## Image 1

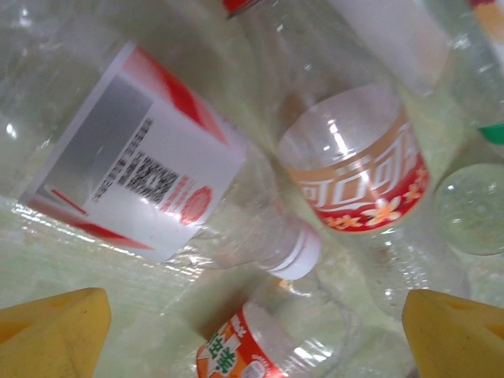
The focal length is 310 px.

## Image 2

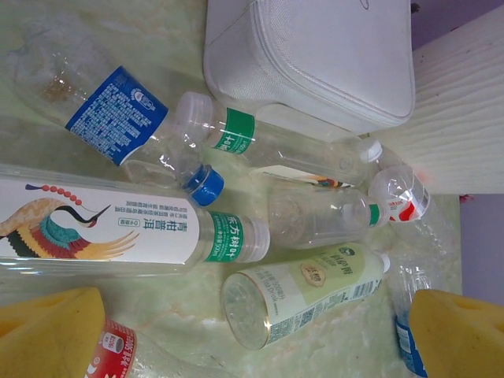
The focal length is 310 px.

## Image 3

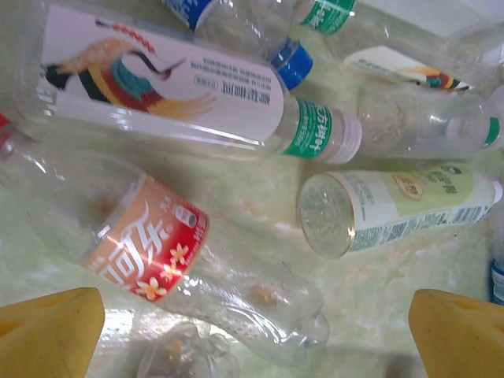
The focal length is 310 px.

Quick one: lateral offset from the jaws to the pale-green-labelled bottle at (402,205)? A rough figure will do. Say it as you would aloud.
eleven centimetres to the right

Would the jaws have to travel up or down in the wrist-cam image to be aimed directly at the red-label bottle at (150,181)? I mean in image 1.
up

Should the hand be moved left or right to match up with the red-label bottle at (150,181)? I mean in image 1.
left

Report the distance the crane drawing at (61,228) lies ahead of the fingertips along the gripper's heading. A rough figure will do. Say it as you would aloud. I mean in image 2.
six centimetres

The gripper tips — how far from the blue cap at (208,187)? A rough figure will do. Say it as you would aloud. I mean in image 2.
sixteen centimetres

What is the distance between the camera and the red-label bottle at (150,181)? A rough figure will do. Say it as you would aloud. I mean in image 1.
nine centimetres

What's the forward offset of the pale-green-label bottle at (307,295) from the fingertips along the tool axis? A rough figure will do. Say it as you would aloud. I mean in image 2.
twelve centimetres

